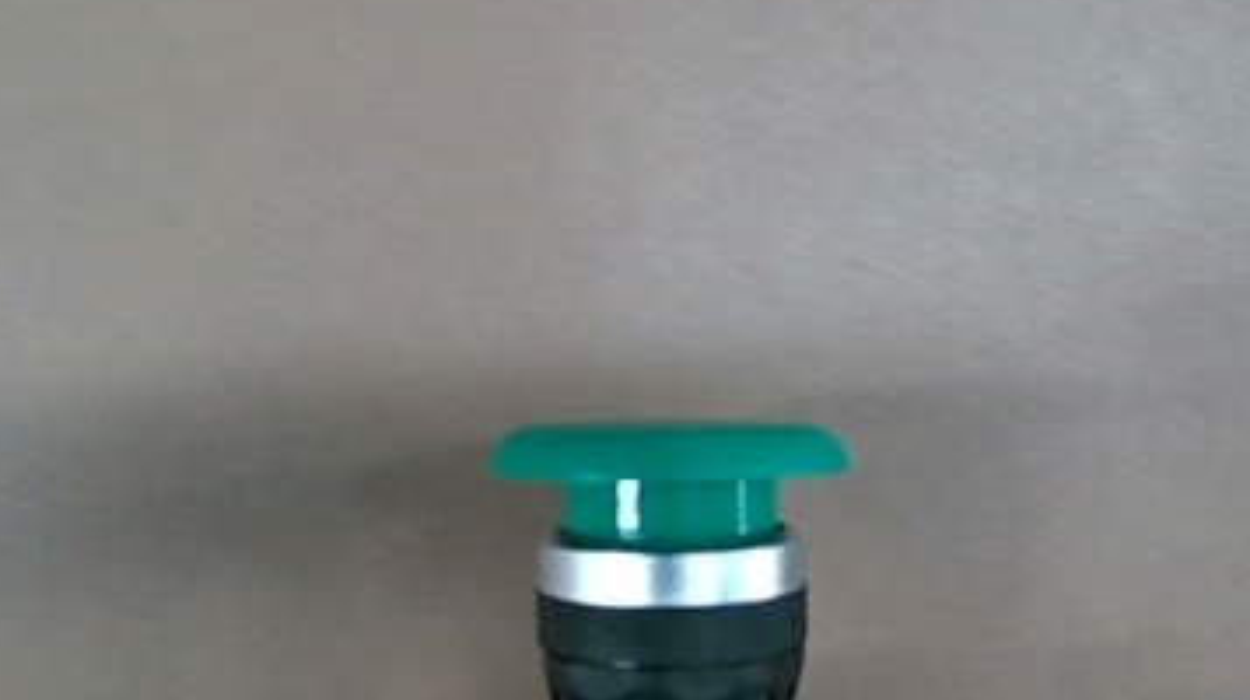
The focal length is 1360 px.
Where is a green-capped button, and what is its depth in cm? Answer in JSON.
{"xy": [642, 484], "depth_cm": 13.7}
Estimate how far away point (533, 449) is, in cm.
13.9
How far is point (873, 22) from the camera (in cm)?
18.7
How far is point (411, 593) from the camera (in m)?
0.193
